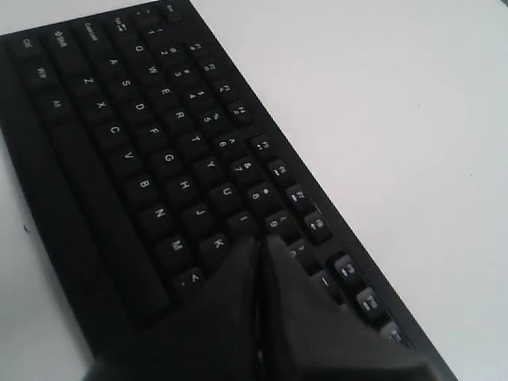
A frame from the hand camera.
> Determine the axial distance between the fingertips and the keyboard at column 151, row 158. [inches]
4.3
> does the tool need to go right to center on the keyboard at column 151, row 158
no
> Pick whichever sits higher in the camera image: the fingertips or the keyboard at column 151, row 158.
the keyboard at column 151, row 158
